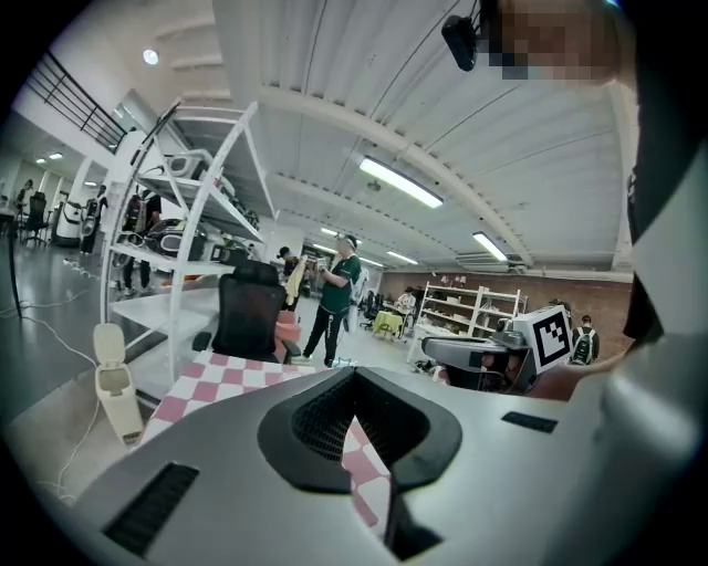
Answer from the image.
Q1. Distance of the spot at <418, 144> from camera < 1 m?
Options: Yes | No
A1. No

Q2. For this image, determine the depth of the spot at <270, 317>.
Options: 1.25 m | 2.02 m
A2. 1.25 m

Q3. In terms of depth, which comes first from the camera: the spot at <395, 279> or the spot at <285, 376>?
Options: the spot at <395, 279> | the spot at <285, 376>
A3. the spot at <285, 376>

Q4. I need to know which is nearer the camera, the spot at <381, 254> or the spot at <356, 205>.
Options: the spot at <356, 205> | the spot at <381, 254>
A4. the spot at <356, 205>

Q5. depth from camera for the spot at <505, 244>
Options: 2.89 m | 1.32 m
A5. 2.89 m

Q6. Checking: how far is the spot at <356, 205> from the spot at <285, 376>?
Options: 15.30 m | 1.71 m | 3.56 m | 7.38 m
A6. 3.56 m

